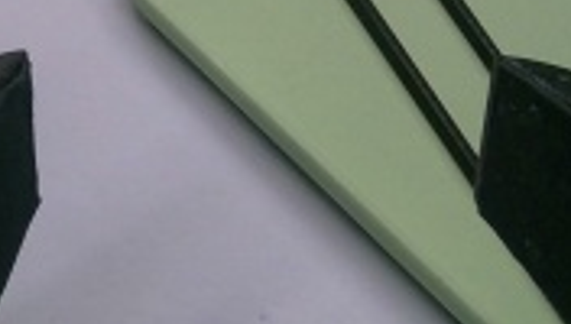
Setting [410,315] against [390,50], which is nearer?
[410,315]

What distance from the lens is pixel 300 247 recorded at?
0.200 metres

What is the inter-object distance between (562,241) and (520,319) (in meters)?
0.117

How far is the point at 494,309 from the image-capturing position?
0.661ft

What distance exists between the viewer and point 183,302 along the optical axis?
0.180 meters

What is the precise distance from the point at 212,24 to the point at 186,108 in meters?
0.033

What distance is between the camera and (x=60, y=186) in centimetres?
18.6

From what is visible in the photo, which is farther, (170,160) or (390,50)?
(390,50)

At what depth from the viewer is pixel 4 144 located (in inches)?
3.36

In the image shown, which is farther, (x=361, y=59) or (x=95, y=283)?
(x=361, y=59)

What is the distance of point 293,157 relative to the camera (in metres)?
0.207

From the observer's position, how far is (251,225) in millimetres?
199

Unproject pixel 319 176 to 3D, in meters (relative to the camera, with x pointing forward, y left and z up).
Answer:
(0.205, -0.009, -0.004)

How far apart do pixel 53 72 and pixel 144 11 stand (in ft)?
0.117

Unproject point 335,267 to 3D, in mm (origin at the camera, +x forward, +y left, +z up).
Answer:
(200, -13, -28)

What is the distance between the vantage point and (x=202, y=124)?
8.38 inches

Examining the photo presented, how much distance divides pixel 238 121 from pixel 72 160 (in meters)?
0.052

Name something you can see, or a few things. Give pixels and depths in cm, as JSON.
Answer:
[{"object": "chopsticks", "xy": [384, 27], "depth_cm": 24.5}]
